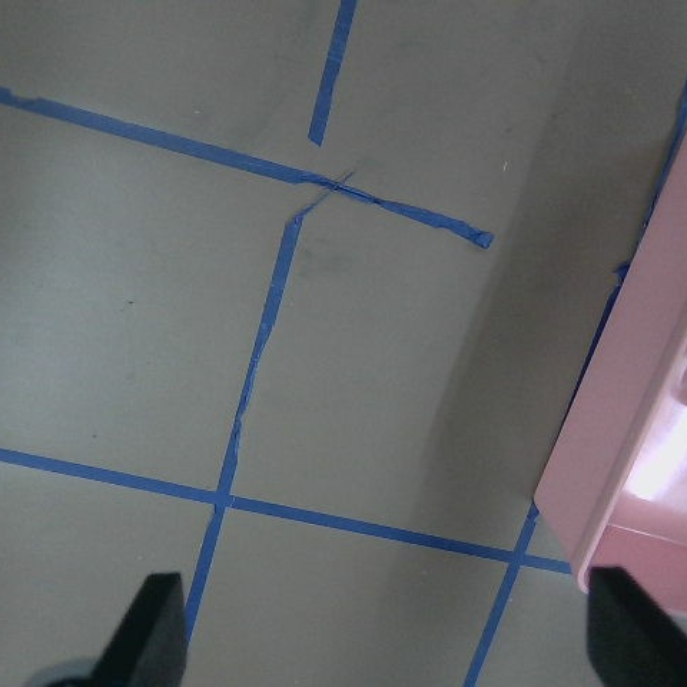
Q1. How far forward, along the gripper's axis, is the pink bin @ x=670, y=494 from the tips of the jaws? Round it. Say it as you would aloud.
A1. Thirty-five centimetres.

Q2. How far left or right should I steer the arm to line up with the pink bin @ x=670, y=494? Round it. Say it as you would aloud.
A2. Right twenty-five centimetres.

